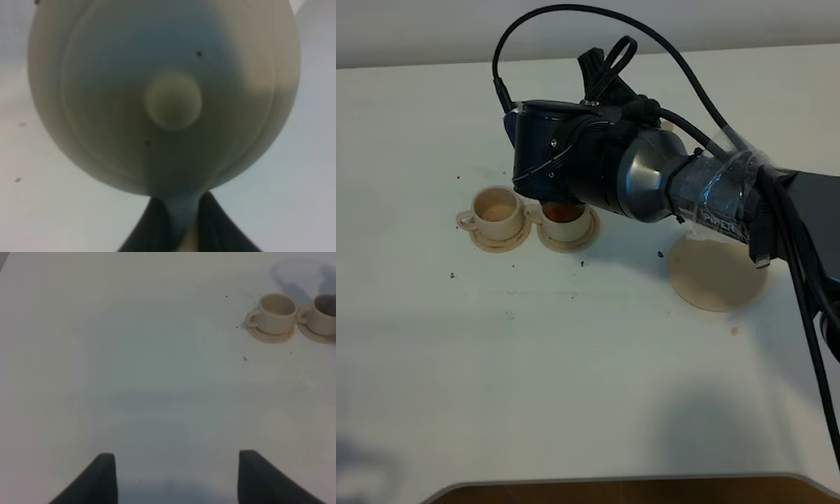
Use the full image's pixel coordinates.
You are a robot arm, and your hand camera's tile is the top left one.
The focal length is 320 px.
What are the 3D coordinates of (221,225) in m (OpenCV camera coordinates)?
(0.015, 0.028, 0.091)

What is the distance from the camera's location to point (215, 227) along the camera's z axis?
9.0cm

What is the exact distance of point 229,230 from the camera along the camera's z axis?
89 millimetres

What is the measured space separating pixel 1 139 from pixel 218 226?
5.70 inches

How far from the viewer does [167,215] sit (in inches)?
4.00

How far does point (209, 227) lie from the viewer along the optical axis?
3.60 inches

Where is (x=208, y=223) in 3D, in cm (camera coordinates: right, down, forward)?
(1.1, 2.8, 9.3)

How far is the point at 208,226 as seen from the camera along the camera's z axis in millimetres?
92

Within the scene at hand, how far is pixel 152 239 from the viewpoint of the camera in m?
0.086

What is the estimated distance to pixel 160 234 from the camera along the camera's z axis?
0.088 m

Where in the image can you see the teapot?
[168,100]

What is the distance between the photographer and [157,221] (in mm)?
95
